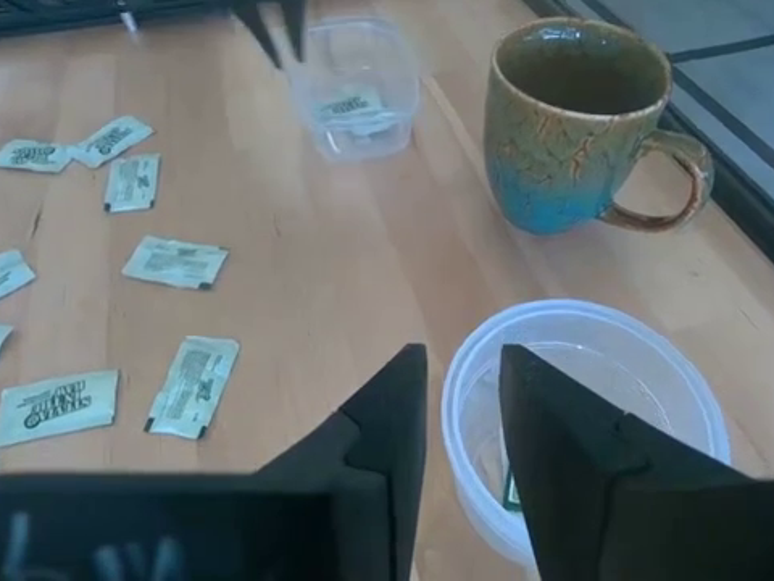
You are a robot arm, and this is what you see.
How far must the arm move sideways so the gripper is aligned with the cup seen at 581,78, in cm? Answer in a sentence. In the left-right direction, the cup seen at 581,78 is displaced from the claw by 10 centimeters right.
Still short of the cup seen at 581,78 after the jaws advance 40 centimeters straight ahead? no
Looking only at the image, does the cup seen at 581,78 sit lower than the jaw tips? No.
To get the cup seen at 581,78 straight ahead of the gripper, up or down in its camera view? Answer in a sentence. To line up on the cup seen at 581,78, the camera view shows the gripper should go up.
